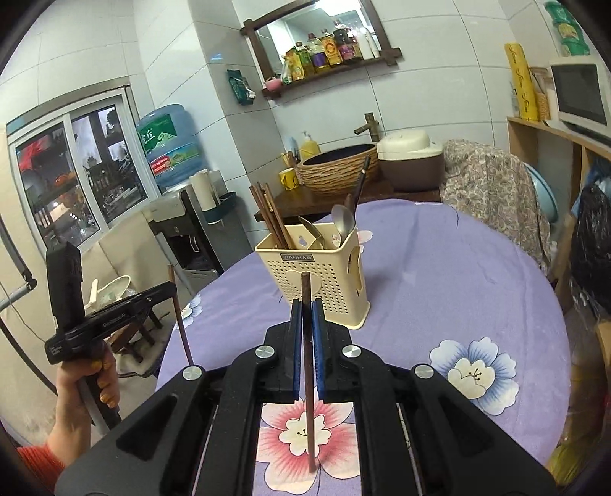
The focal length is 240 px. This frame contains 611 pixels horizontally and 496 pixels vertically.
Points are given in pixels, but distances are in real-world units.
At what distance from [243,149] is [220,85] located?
355 mm

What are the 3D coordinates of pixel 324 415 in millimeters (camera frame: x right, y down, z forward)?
(23, 214, 239)

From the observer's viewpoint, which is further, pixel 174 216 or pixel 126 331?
pixel 174 216

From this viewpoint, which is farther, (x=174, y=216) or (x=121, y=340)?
(x=174, y=216)

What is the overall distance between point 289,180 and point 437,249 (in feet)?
3.10

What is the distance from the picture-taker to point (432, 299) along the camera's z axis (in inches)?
13.29

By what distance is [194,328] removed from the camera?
0.47 metres

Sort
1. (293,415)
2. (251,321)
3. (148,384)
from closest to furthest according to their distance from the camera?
(293,415) < (251,321) < (148,384)

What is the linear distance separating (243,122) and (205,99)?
229 mm

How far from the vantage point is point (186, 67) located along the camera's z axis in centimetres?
79.5

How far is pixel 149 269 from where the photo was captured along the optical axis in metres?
1.03

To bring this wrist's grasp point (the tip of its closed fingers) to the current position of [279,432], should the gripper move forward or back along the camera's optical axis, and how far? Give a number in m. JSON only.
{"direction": "forward", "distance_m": 0.101}

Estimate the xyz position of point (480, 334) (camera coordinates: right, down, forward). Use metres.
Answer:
(0.247, 0.125, 0.246)

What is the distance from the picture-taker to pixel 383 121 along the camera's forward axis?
1.03 meters

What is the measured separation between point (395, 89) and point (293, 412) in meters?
1.28

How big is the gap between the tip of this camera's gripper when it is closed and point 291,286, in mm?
235

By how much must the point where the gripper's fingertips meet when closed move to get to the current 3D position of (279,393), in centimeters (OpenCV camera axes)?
(-0.9, 1.0, -6.6)

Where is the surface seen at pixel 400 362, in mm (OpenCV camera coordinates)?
(127, 157, 271)

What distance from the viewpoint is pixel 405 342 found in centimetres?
29.4

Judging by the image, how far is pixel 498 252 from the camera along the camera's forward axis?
351 mm

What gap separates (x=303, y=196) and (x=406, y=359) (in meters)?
0.90

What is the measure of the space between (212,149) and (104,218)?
2.229 feet

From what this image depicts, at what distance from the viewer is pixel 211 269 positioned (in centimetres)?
108.7

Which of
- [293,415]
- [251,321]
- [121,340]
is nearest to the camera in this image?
[293,415]

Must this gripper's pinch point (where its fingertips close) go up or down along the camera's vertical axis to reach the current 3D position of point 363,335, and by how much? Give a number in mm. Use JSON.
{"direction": "down", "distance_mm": 100}

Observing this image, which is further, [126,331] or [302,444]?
[126,331]

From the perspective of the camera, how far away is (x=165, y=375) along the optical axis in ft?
1.17
